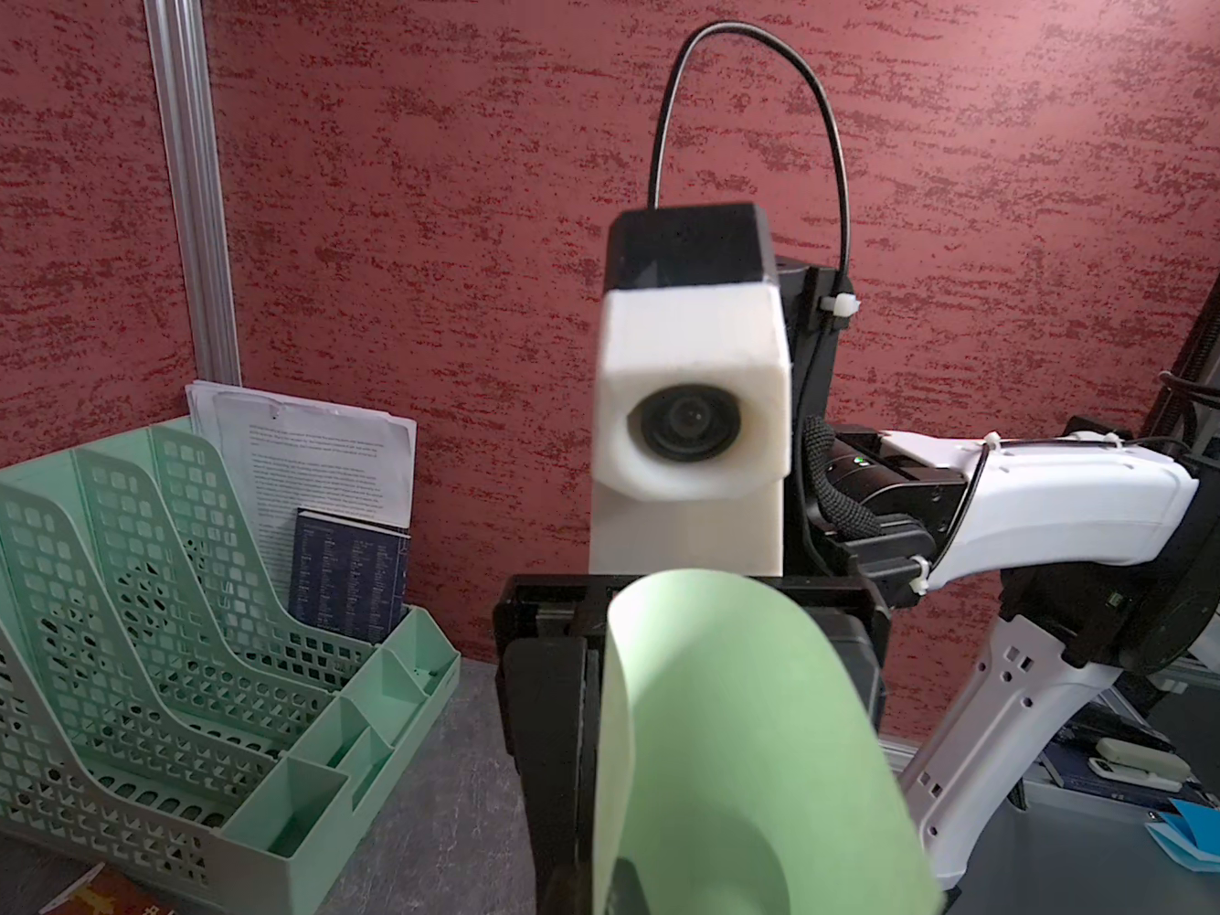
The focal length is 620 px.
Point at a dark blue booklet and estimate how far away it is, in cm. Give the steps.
Location: (347, 573)
Endpoints: (293, 566), (404, 589)
Apparent size = sqrt((404 - 293)^2 + (589 - 566)^2) = 113 px
Physical size ≈ 13.0 cm
Distance from the camera = focal length * physical size / apparent size = 620 * 13.0 / 113 = 71.3 cm
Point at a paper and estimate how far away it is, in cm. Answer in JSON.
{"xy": [311, 454], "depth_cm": 69.4}
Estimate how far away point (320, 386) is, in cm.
73.4
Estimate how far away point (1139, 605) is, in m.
0.35
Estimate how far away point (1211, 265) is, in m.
0.56
